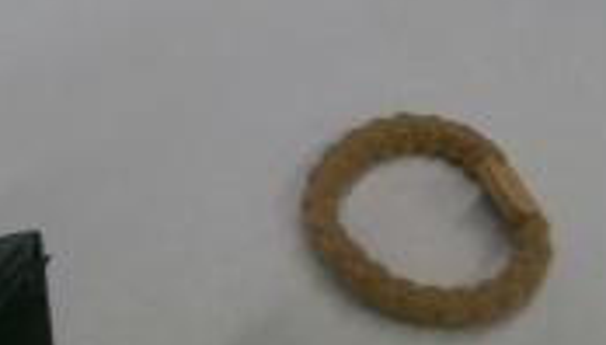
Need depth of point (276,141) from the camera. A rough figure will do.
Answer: 18 cm
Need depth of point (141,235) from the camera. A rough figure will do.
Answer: 16 cm
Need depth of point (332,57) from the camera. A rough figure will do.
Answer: 20 cm
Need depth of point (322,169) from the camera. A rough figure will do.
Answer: 17 cm
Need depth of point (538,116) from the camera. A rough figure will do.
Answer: 20 cm
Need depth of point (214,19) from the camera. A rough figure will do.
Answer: 21 cm
